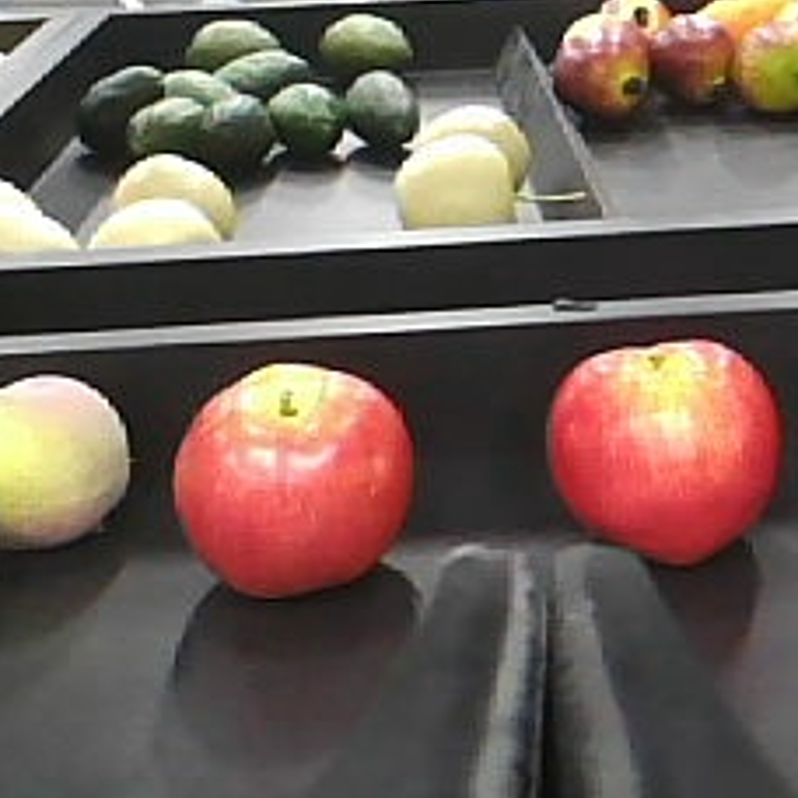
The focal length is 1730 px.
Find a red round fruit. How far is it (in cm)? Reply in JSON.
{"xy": [292, 467], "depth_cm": 68.1}
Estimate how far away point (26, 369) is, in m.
0.810
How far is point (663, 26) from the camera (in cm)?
143.3
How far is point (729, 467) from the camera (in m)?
0.697
